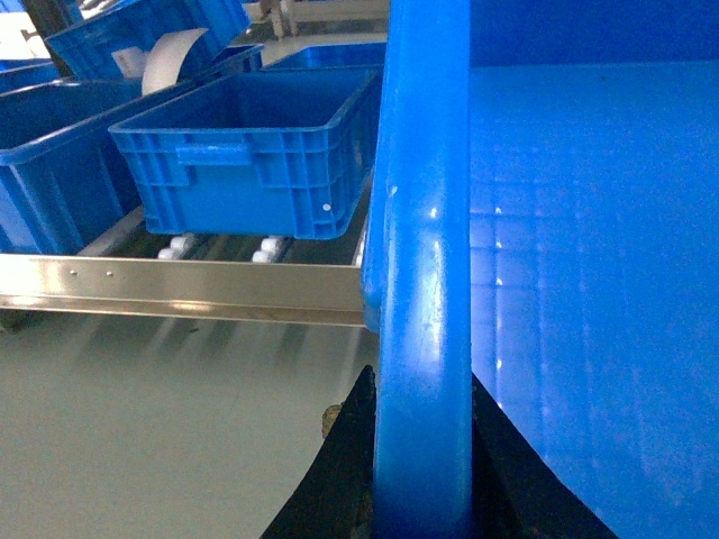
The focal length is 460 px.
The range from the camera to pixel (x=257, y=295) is 23.2 in.
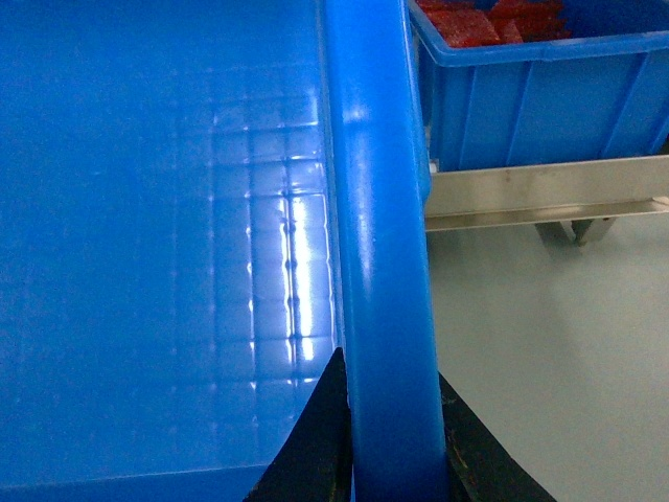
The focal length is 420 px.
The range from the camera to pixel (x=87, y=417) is 8.6 in.
